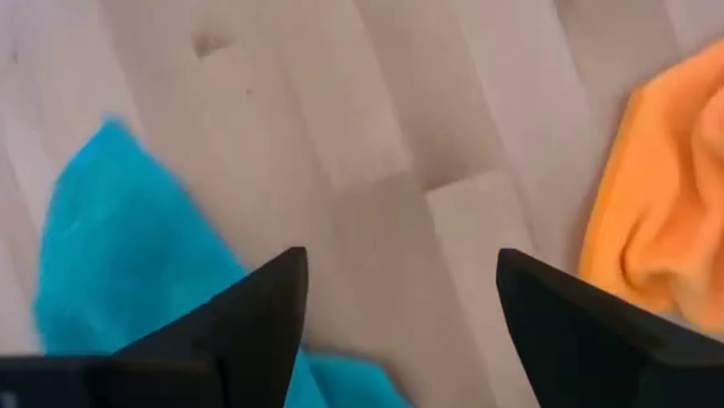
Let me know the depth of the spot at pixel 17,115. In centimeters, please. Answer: About 25.9 cm.
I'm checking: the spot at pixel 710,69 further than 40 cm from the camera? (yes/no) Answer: No.
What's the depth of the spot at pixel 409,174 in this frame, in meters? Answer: About 0.219 m.
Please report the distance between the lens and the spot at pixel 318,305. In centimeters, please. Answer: About 23.5 cm.
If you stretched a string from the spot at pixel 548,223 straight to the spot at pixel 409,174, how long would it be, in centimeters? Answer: About 7.5 cm.
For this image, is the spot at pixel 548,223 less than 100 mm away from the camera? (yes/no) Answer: No.
